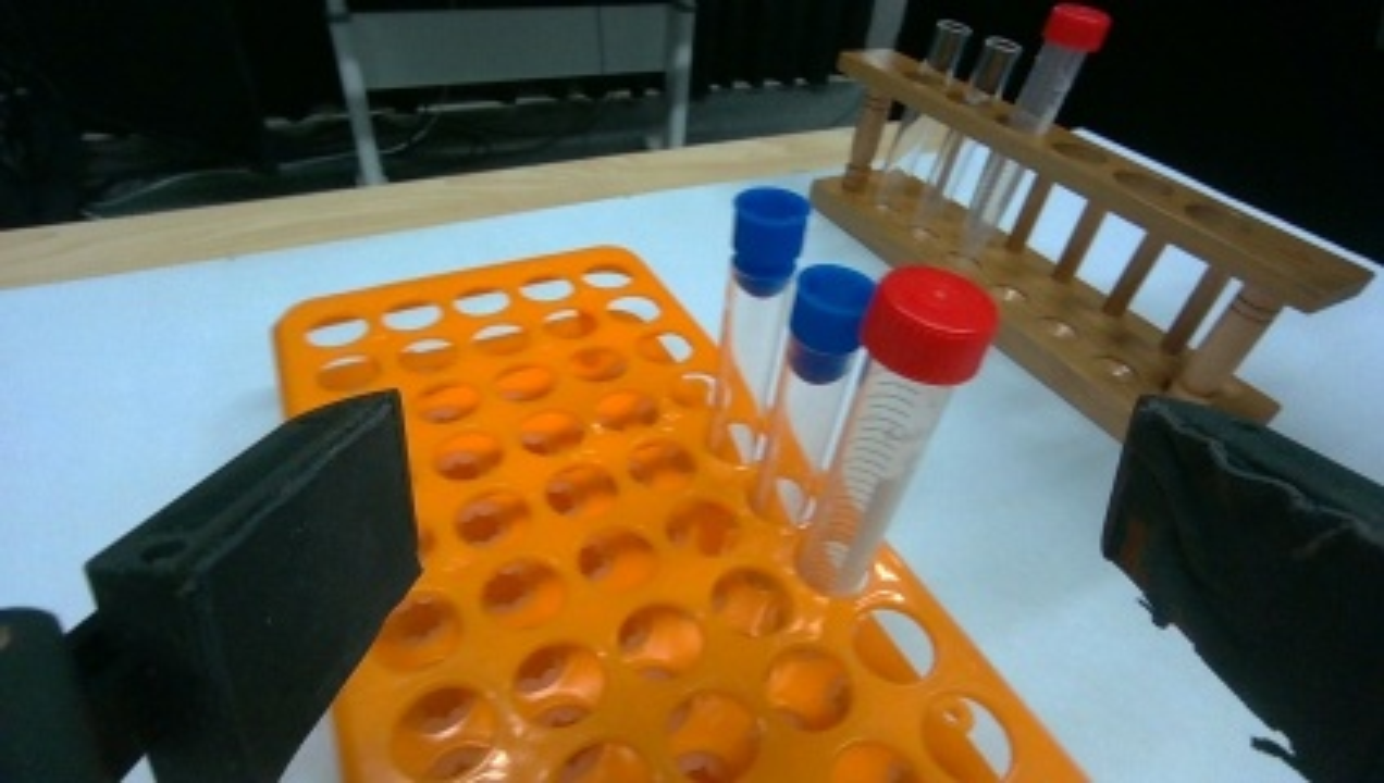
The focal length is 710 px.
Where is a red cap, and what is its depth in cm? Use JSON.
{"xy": [928, 324], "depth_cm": 11.2}
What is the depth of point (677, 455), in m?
0.19
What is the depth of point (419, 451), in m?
0.18
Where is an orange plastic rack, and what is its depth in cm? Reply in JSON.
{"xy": [612, 644], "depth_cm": 14.7}
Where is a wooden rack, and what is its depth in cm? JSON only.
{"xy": [1108, 360], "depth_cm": 30.3}
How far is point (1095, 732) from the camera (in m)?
0.19
